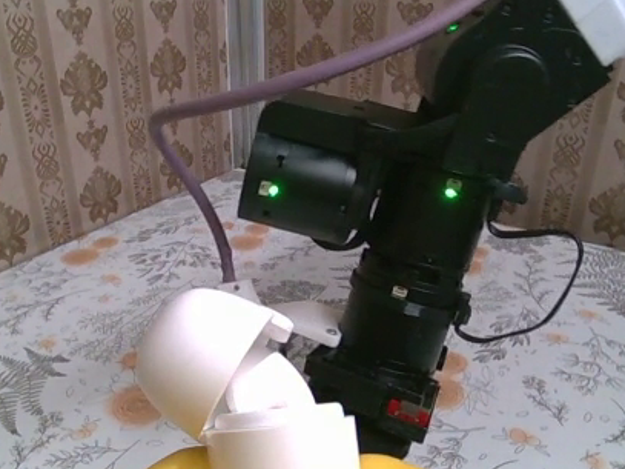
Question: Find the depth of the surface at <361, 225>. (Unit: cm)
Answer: About 29.5 cm.

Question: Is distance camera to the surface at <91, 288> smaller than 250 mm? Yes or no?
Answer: No.

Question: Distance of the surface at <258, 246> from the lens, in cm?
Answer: About 67.2 cm.

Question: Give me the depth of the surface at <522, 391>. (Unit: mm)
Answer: About 451 mm.

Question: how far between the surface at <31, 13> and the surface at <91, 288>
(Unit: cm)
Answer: About 29.8 cm.

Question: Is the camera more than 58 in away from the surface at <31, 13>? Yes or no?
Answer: No.

